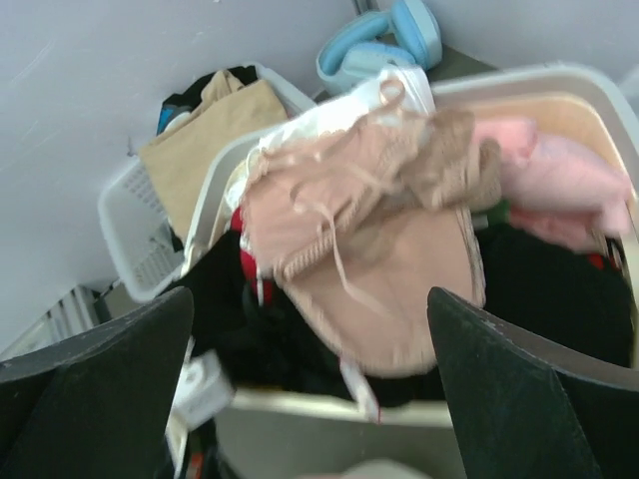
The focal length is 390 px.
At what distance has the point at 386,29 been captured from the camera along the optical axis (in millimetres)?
665

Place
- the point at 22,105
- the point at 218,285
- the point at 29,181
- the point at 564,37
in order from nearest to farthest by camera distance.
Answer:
the point at 218,285, the point at 564,37, the point at 22,105, the point at 29,181

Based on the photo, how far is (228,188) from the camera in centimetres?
42.2

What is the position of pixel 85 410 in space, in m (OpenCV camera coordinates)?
(-0.047, 0.034, 0.078)

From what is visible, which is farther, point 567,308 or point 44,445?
point 567,308

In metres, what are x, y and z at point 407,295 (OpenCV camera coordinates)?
(0.058, 0.035, 0.259)

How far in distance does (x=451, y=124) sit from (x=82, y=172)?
574mm

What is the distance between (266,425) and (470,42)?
1.970 feet

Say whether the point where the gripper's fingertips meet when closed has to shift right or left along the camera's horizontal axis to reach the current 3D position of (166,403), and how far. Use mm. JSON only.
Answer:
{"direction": "left", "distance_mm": 44}

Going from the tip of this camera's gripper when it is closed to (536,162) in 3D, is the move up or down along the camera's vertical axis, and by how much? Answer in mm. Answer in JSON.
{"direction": "up", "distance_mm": 80}

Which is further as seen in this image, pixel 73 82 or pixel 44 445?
pixel 73 82

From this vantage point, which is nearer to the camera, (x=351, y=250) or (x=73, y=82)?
(x=351, y=250)

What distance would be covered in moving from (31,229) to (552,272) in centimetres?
71.6

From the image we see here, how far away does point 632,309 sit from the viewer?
269 mm

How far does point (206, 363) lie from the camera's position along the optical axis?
0.290 m

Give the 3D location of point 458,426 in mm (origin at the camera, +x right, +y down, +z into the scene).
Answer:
(42, 56, 117)

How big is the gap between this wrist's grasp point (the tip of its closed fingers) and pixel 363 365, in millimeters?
118

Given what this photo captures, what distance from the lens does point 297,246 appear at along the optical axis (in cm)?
29.4

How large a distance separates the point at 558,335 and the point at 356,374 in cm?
13.4

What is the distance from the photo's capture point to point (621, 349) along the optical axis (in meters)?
0.256

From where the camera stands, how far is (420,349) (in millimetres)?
237

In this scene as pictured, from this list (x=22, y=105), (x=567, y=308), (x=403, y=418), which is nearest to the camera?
(x=567, y=308)

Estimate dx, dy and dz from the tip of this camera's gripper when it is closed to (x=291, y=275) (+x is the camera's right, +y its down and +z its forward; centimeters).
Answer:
(-1.7, 0.4, 13.2)

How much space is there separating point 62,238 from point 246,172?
433mm

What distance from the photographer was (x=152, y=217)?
670mm

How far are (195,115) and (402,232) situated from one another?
1.431 feet

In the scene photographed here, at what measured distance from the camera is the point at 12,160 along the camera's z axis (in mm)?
545
